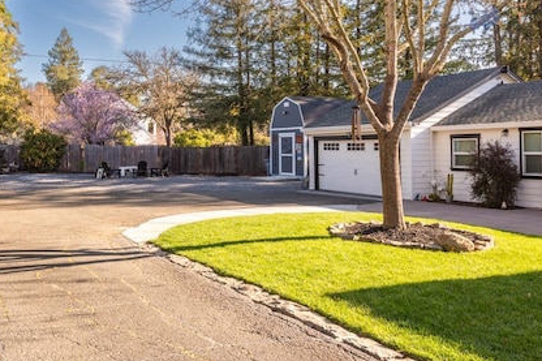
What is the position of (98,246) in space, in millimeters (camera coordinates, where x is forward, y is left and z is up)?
(7893, 2819, -1082)

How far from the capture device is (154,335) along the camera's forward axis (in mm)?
4249

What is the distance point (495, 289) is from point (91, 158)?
28210mm

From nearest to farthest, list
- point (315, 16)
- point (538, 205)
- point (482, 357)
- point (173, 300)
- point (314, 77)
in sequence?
1. point (482, 357)
2. point (173, 300)
3. point (315, 16)
4. point (538, 205)
5. point (314, 77)

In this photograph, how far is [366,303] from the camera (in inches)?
202

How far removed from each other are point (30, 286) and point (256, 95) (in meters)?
27.3

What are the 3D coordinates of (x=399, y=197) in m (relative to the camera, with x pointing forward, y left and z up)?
(8.58, -2.13, -0.27)

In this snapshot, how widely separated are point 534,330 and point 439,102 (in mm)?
13123

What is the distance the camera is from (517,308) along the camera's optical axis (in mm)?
5034

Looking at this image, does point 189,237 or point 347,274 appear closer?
point 347,274

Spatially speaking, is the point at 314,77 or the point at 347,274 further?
the point at 314,77

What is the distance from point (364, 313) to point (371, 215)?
22.1 ft

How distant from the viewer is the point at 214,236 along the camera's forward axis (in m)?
8.71

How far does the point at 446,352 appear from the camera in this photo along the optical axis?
13.1 feet

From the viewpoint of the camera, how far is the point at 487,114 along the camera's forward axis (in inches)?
595

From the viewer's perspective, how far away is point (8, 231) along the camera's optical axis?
30.2ft

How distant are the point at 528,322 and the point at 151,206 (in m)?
10.7

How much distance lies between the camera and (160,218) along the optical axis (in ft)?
37.2

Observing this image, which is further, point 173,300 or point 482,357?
point 173,300

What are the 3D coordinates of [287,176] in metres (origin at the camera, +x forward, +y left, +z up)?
(26.27, -0.80, 0.23)

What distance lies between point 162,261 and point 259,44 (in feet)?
88.5

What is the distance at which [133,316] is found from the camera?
4.72 meters

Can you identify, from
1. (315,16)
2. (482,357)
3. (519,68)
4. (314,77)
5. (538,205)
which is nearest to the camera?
(482,357)
